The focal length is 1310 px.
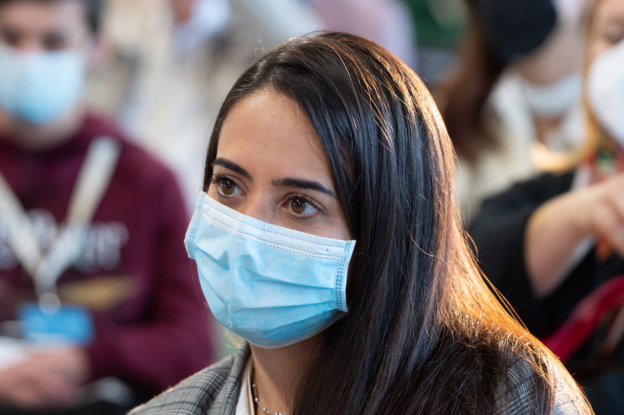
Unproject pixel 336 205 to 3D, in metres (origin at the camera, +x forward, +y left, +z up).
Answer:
(2.40, -0.04, 0.00)

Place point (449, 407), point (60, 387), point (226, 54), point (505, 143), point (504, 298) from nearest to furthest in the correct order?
point (449, 407), point (504, 298), point (60, 387), point (505, 143), point (226, 54)

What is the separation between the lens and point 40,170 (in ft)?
17.7

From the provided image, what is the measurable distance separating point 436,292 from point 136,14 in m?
5.44

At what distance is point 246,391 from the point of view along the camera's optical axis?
2773mm

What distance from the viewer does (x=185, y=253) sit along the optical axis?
533cm

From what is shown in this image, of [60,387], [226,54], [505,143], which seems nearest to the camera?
[60,387]

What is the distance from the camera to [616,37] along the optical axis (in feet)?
11.7

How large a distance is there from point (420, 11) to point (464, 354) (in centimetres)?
609

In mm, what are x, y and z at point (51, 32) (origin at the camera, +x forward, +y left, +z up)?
(5523, 1102, 737)

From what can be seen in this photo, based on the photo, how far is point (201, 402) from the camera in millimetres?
2752

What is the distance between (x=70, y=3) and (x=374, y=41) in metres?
3.17

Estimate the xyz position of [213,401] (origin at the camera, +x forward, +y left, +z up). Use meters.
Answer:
(2.79, 0.21, -0.41)

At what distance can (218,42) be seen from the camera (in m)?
7.69

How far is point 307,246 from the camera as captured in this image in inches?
94.1

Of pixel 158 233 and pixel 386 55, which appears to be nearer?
pixel 386 55

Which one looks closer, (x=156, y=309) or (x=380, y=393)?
(x=380, y=393)

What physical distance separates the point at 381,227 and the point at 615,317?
1.05m

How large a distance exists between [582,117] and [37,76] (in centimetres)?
228

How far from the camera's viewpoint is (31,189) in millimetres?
5309

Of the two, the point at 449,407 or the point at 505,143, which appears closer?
the point at 449,407

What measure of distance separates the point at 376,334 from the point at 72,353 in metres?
2.64

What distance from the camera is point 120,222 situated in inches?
210
